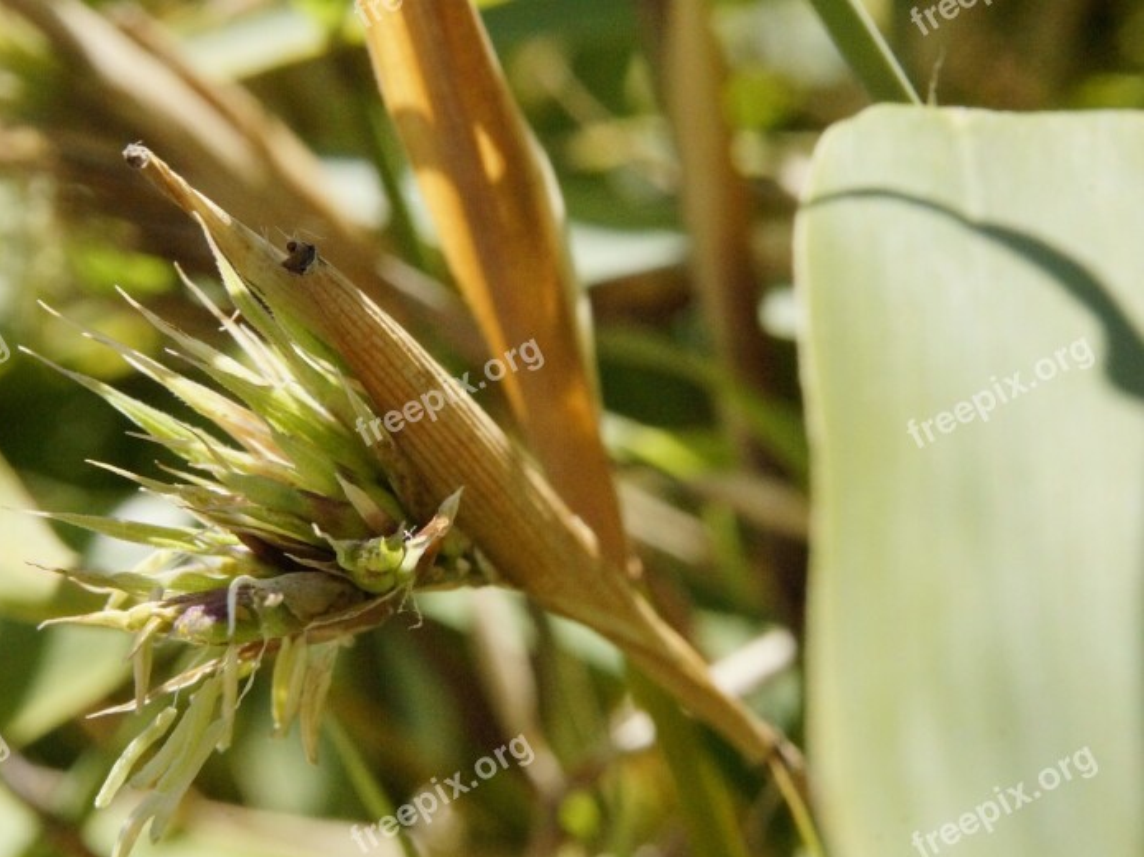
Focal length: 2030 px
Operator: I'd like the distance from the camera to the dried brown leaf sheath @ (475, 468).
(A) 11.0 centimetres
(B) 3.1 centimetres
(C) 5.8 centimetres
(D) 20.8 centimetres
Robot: (D)
